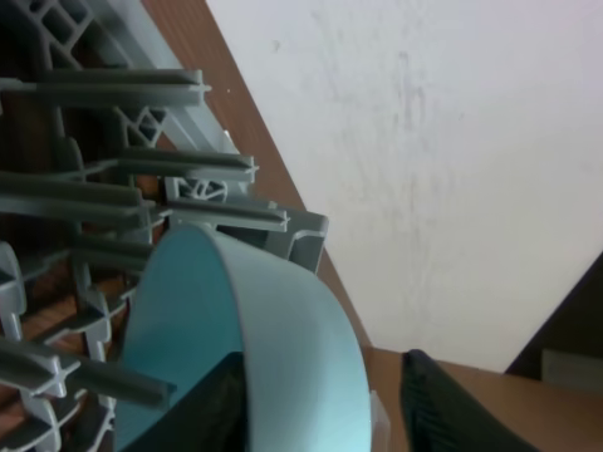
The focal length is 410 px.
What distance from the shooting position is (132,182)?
0.230m

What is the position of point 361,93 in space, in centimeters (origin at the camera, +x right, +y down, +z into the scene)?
(5.0, -11.1, 33.9)

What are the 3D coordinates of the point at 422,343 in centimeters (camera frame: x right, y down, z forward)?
(30.9, 29.9, 102.3)

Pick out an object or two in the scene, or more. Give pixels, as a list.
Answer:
- light blue bowl (280, 314)

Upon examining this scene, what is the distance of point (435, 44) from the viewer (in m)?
0.280

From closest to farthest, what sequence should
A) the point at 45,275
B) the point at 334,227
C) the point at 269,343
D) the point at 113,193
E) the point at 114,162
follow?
the point at 269,343 → the point at 113,193 → the point at 45,275 → the point at 114,162 → the point at 334,227

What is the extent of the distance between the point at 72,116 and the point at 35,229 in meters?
0.057

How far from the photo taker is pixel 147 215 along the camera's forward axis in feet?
0.447

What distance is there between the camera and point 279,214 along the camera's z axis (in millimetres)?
244

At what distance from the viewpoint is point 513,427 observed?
99.3 cm

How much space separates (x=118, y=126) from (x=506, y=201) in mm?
368

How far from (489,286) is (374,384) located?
0.629 meters

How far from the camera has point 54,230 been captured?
7.72 inches

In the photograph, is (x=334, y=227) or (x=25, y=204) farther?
(x=334, y=227)

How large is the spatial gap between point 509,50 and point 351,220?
0.997 ft

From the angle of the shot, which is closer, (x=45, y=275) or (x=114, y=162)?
(x=45, y=275)

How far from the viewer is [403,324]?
918mm

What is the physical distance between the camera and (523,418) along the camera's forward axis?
994 millimetres
